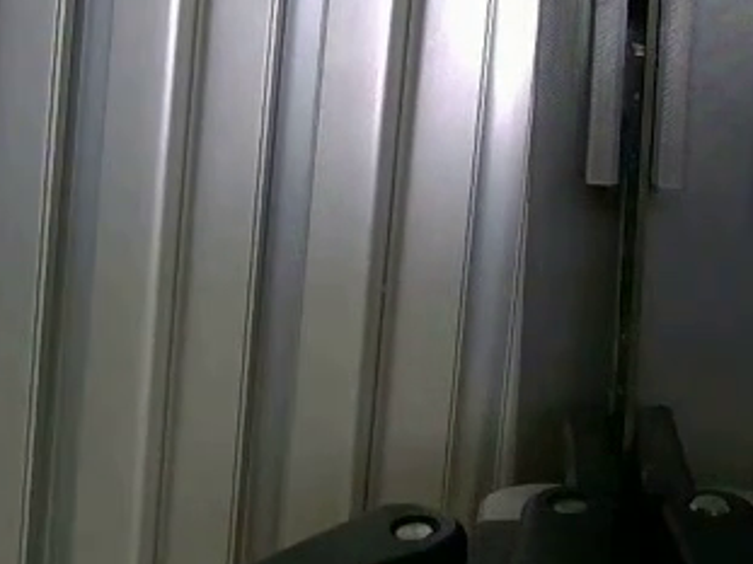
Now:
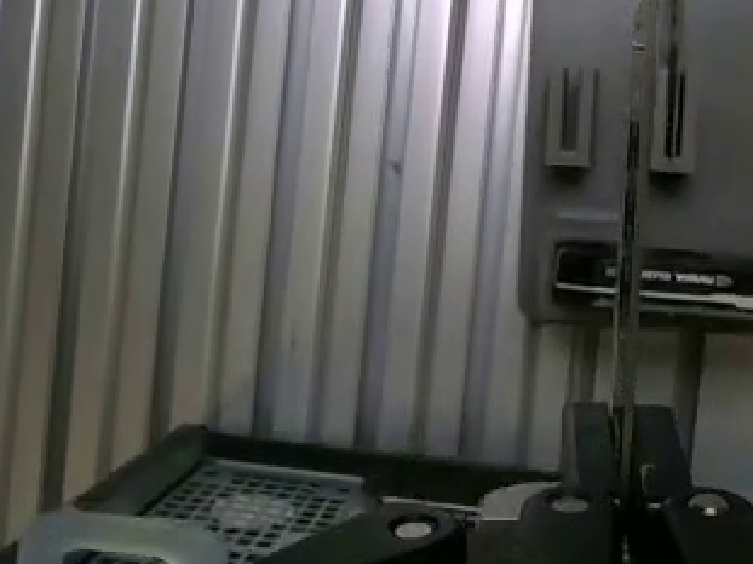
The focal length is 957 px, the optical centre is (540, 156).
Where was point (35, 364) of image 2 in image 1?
out of view
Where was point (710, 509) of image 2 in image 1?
on the gripper
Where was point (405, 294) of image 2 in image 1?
out of view
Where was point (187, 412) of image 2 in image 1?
out of view
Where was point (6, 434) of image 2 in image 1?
out of view
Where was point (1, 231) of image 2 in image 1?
out of view
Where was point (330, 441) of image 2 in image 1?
out of view
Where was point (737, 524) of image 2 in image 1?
on the gripper
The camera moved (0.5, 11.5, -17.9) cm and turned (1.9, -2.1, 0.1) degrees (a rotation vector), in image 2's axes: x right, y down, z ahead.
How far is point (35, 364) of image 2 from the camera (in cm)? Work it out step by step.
Same point in image 1: out of view, so can't triangulate
Estimated depth ~ 36.4 cm
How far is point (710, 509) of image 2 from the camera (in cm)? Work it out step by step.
Same point in image 1: it moves with the camera, so can't triangulate
Estimated depth ~ 11.0 cm
